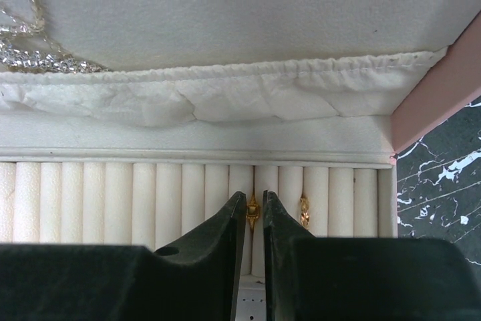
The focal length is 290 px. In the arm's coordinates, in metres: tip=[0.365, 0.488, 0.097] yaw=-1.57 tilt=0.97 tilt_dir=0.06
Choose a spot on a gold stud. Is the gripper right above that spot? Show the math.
Gold stud: at (254, 210)
Going straight down, the gripper lands at: (254, 197)
Offset right in the image ≈ 0.000 m
Offset up in the image ≈ -0.007 m
Image right, in the arm's axes = (cos(yaw), sin(yaw)) = (cos(-1.57), sin(-1.57)) = (0.001, -1.000)
Image up, in the arm's axes = (-sin(yaw), cos(yaw)) = (1.000, 0.001)
Move = offset right × image right + offset up × image up = 0.000 × (0.001, -1.000) + (-0.007) × (1.000, 0.001) = (-0.007, 0.000) m
New position = tip + move = (0.365, 0.488) + (-0.007, 0.000) = (0.358, 0.488) m
Distance to move = √((-0.007)² + 0.000²) = 0.007 m
Lined up (within 0.02 m)? 0.007 < 0.02, so yes
